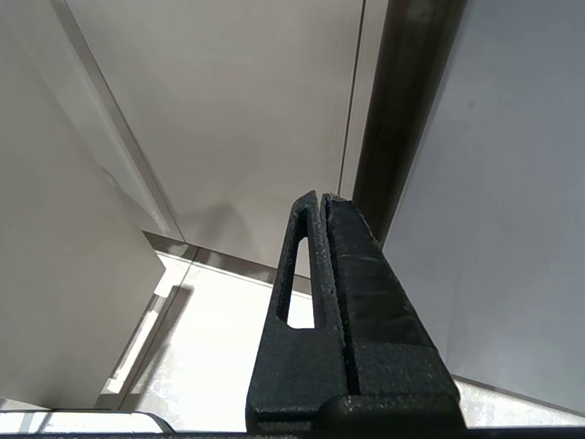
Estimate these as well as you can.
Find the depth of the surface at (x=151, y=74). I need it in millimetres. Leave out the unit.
452
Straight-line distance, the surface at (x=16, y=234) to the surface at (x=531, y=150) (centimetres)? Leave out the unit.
51.8
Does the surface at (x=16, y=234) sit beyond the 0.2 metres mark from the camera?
yes
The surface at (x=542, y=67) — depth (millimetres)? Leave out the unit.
238
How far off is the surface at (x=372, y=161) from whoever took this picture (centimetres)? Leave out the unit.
47.3
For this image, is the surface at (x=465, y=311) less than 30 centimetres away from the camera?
no
